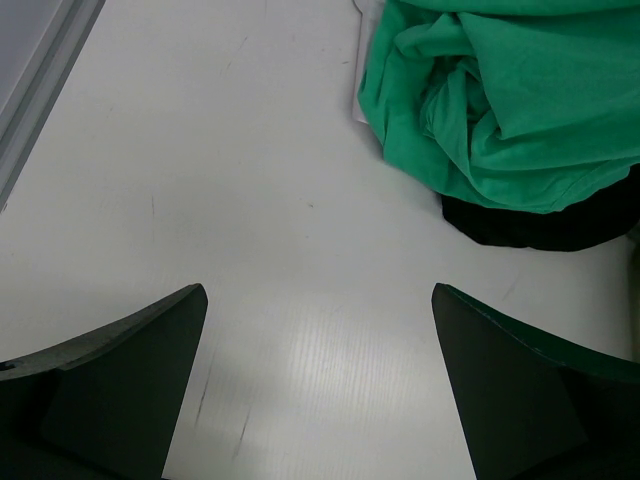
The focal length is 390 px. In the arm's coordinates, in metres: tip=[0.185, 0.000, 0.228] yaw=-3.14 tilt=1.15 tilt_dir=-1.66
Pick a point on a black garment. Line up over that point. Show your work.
Black garment: at (601, 219)
Spot straight below the gripper: (271, 323)
Gap right in the picture ≈ 0.363 m
Gap up in the picture ≈ 0.118 m
Picture right, in the arm's axes = (cos(yaw), sin(yaw)) = (cos(-3.14), sin(-3.14)) = (-1.000, -0.002)
Picture up, in the arm's axes = (-sin(yaw), cos(yaw)) = (0.002, -1.000)
Move = gap right × picture right + gap up × picture up = 0.363 × (-1.000, -0.002) + 0.118 × (0.002, -1.000) = (-0.363, -0.119) m
Target = tip + move = (0.185, 0.000) + (-0.363, -0.119) = (-0.178, -0.119) m
Length of the move = √((-0.363)² + (-0.119)²) = 0.382 m
Lined up already (within 0.02 m)? 0.382 ≥ 0.02, so no
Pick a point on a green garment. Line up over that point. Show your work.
Green garment: at (510, 112)
Spot straight below the gripper: (271, 323)
Gap right in the picture ≈ 0.183 m
Gap up in the picture ≈ 0.170 m
Picture right, in the arm's axes = (cos(yaw), sin(yaw)) = (cos(-3.14), sin(-3.14)) = (-1.000, -0.002)
Picture up, in the arm's axes = (-sin(yaw), cos(yaw)) = (0.002, -1.000)
Move = gap right × picture right + gap up × picture up = 0.183 × (-1.000, -0.002) + 0.170 × (0.002, -1.000) = (-0.183, -0.170) m
Target = tip + move = (0.185, 0.000) + (-0.183, -0.170) = (0.002, -0.170) m
Length of the move = √((-0.183)² + (-0.170)²) = 0.250 m
Lined up already (within 0.02 m)? 0.250 ≥ 0.02, so no
